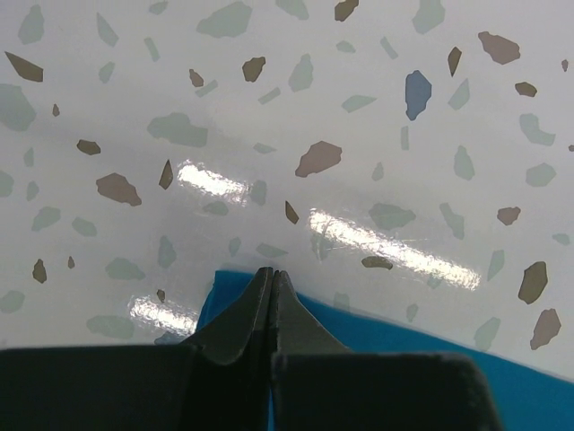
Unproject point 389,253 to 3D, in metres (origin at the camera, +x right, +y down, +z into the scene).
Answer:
(0.044, 0.016, 0.159)

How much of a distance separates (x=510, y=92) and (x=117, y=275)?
0.196m

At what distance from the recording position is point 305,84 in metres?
0.155

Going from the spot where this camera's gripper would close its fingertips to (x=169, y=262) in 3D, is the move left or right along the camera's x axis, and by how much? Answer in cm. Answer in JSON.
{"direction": "left", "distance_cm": 4.7}

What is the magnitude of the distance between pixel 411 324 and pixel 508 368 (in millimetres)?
52

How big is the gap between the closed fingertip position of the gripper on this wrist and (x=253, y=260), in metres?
0.014

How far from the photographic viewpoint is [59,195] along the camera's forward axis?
0.153 meters

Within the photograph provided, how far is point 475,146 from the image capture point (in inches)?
6.25

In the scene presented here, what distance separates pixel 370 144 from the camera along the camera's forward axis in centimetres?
15.7

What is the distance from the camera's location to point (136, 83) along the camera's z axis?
5.99 inches

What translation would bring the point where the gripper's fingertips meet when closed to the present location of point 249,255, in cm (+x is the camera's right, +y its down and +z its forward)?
(-1.1, -0.8, 0.9)

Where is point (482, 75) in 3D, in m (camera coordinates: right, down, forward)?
(0.087, -0.065, 0.158)

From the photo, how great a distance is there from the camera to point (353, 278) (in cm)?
15.9

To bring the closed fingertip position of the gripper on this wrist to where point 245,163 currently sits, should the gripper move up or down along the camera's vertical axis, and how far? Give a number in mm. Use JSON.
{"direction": "up", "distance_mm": 49}

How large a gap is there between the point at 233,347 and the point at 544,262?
159 mm

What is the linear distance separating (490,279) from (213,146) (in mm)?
140

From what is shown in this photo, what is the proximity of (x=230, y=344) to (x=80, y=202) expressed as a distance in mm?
118

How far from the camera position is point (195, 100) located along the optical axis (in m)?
0.153

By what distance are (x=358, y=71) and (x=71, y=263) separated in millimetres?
154

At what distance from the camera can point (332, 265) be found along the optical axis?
0.158m

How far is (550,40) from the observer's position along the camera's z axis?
158mm

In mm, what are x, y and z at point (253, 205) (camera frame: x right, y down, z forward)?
(-18, -6, 156)
